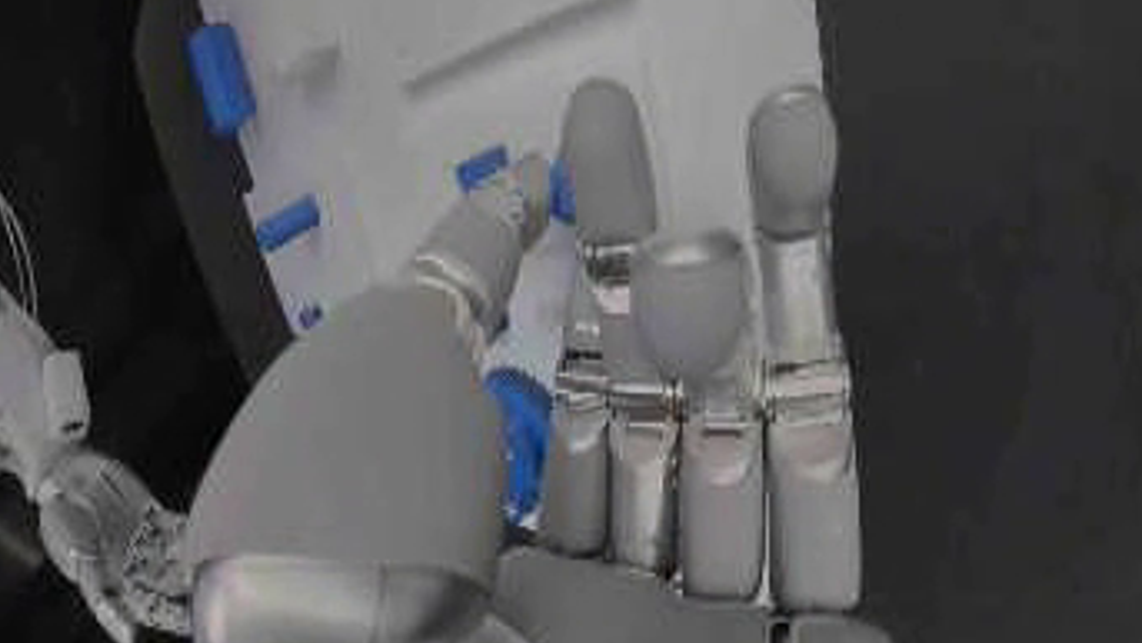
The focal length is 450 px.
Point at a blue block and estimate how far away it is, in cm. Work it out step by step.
Pixel: (214, 51)
Edges: (206, 24), (237, 129)
Apparent size = sqrt((237 - 206)^2 + (129 - 24)^2) = 109 px
Actual size ≈ 6.6 cm
Depth = focal length * actual size / apparent size = 450 * 6.6 / 109 = 27.2 cm
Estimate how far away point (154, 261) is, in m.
0.62
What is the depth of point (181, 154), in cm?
46.1
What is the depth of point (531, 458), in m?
0.22
